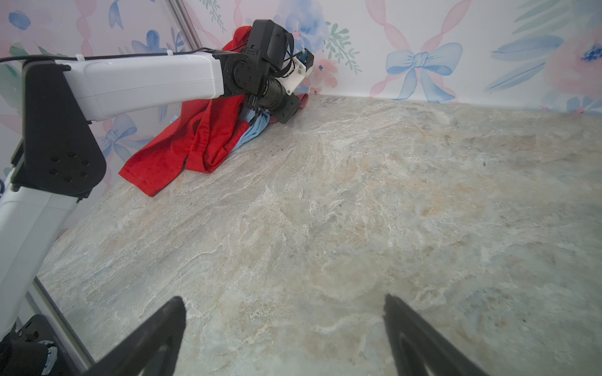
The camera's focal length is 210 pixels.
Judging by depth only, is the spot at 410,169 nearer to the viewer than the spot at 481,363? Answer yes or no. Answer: no
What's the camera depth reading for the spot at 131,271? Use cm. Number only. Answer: 40.6
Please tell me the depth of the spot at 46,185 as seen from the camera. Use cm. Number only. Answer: 21.8
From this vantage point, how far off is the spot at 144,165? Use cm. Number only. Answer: 56.8
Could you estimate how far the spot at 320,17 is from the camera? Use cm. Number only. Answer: 50.7
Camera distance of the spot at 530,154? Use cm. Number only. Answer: 36.1
